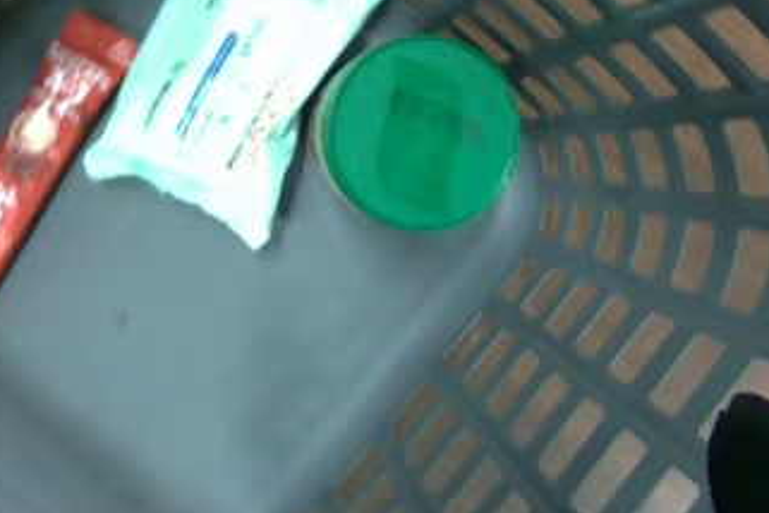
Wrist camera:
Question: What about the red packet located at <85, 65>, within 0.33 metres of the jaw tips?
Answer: yep

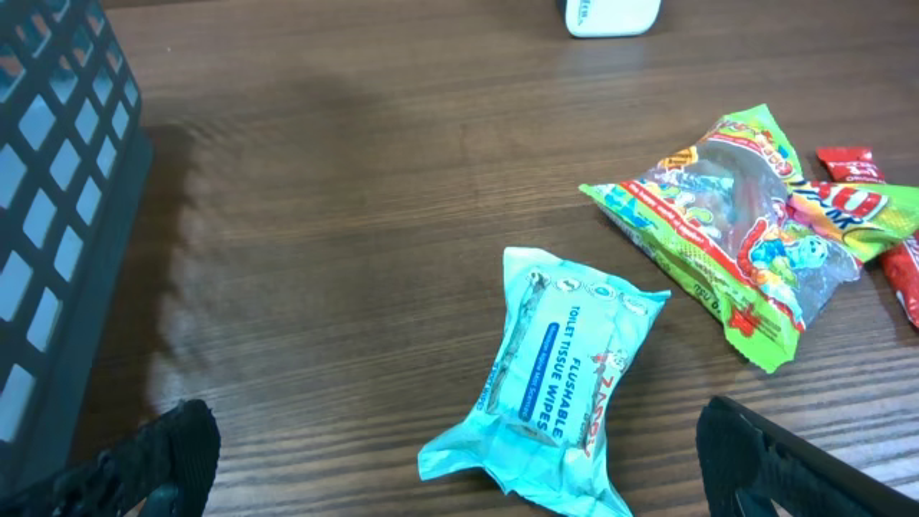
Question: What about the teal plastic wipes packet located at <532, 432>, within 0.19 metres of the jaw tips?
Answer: yep

